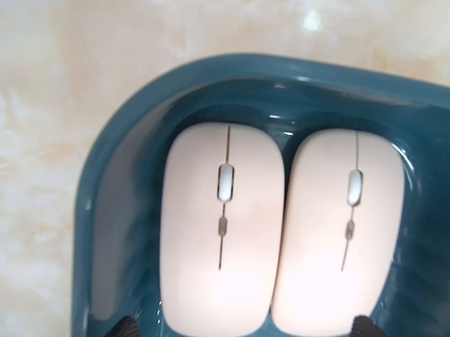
How long is it, the pale pink oval plastic mouse @ x=346, y=178? Roughly is fine.
4 inches
how wide the pale pink oval plastic mouse @ x=346, y=178 is? Roughly is fine.
2 inches
Checking: how far is the pale pink oval plastic mouse @ x=346, y=178 from my camera right now? Roughly is fine.
5 inches
